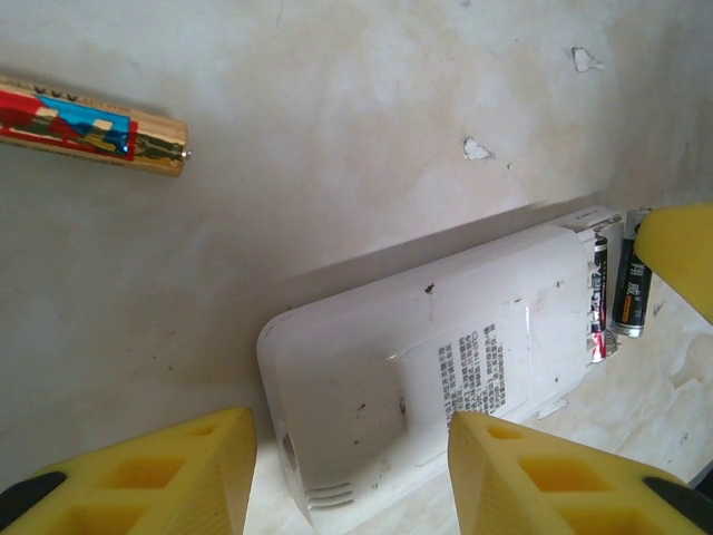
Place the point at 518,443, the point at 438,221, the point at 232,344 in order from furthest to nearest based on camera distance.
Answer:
the point at 438,221 > the point at 232,344 > the point at 518,443

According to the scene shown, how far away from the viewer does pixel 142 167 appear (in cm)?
7.6

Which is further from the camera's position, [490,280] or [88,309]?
[490,280]

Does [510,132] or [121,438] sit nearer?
[121,438]

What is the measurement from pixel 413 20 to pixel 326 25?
0.077ft

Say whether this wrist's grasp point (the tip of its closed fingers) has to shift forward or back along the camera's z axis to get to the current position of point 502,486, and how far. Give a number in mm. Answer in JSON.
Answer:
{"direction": "back", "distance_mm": 30}

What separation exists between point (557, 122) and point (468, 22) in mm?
44

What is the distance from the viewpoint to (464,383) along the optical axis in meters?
0.108

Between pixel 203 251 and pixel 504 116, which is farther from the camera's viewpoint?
pixel 504 116

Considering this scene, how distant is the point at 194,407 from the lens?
0.309 ft

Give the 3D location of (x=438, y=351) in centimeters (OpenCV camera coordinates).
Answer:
(2.1, 1.9, 10.2)

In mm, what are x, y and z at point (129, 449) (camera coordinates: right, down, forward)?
(-36, 29, 71)

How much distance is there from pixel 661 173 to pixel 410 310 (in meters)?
0.136

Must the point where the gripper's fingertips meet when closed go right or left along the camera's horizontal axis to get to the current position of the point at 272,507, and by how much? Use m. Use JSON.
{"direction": "left", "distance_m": 0.020}

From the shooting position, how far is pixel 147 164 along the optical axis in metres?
0.075

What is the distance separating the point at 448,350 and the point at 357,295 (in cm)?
2.6

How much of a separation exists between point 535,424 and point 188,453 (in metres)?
0.128

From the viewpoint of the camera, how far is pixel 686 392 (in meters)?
0.212

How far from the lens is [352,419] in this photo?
0.094 m

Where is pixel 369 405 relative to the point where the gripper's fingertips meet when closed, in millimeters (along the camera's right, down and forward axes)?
(4, -5, 1)

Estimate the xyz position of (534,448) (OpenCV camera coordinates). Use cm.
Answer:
(3.1, 3.0, 7.3)

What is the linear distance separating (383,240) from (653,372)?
0.159 meters

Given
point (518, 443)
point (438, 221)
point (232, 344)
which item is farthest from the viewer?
point (438, 221)

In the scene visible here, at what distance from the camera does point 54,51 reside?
0.072 meters

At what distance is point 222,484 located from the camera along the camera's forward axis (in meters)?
0.072

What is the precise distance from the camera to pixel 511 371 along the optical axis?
0.381ft

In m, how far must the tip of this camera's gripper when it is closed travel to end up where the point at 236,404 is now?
0.027
